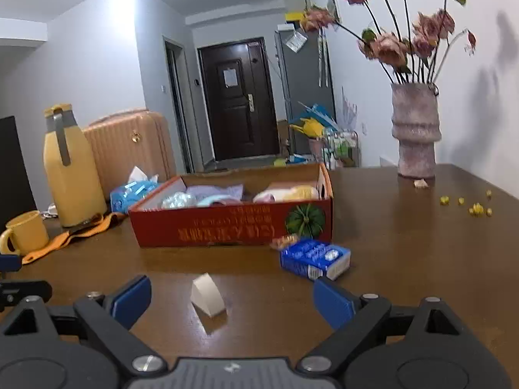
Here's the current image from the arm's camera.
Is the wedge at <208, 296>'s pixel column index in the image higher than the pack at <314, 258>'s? No
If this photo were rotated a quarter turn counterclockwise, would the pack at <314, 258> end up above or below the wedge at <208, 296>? Above
